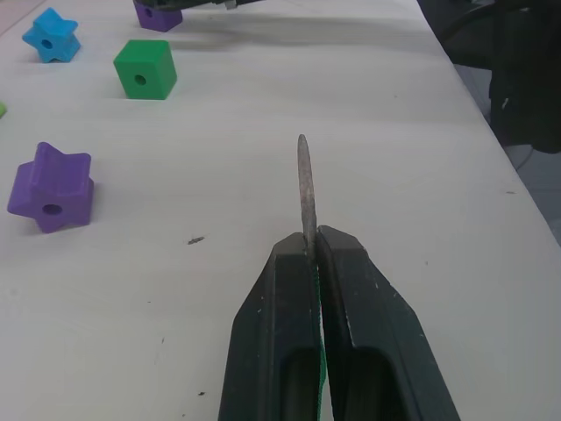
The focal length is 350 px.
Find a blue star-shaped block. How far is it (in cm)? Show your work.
Location: (52, 36)
Edges: (40, 58), (67, 19)
Apparent size = sqrt((67 - 40)^2 + (58 - 19)^2) = 47 px
True size ≈ 3.8 cm
Distance from the camera = focal length * true size / apparent size = 350 * 3.8 / 47 = 28.3 cm
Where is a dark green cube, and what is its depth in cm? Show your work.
Location: (145, 69)
Edges: (145, 39), (145, 99)
Apparent size = 99 - 39 = 60 px
True size ≈ 3.9 cm
Distance from the camera = focal length * true size / apparent size = 350 * 3.9 / 60 = 22.8 cm
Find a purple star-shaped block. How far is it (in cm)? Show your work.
Location: (52, 186)
Edges: (43, 231), (64, 153)
Apparent size = sqrt((64 - 43)^2 + (231 - 153)^2) = 81 px
True size ≈ 3.7 cm
Distance from the camera = focal length * true size / apparent size = 350 * 3.7 / 81 = 16.0 cm
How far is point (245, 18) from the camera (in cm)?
32.6
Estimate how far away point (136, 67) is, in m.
0.218
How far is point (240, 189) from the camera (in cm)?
17.8
